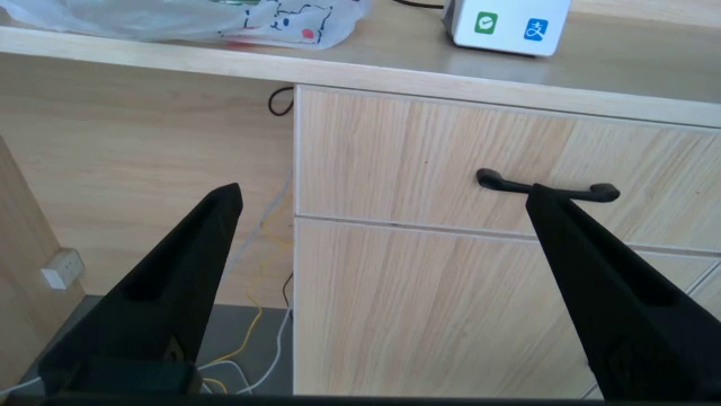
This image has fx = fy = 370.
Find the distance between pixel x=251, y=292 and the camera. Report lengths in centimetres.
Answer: 114.3
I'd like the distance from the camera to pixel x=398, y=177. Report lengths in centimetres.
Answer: 33.3
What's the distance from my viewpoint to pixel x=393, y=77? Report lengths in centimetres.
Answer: 27.4
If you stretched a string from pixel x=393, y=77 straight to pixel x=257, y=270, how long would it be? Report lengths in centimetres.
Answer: 90.7
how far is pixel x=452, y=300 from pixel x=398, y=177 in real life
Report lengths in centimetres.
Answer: 19.8
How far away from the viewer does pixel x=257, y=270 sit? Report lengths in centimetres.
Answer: 108.1
